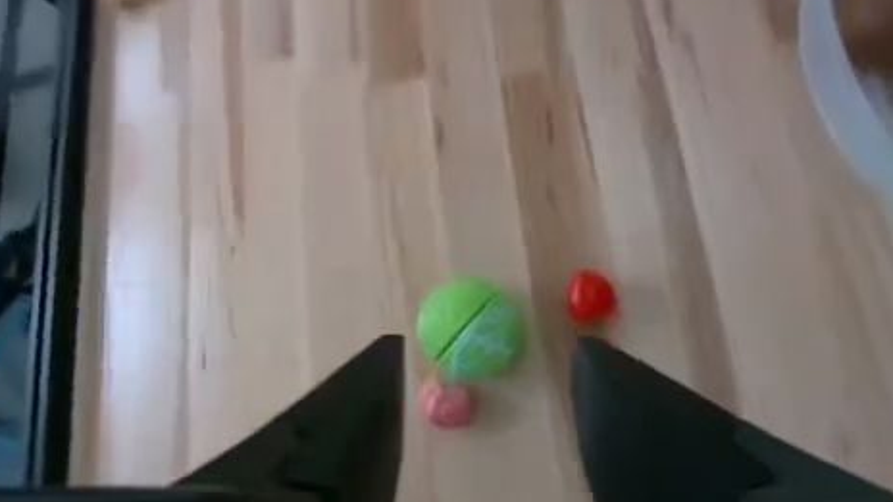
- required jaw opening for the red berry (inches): 0.9
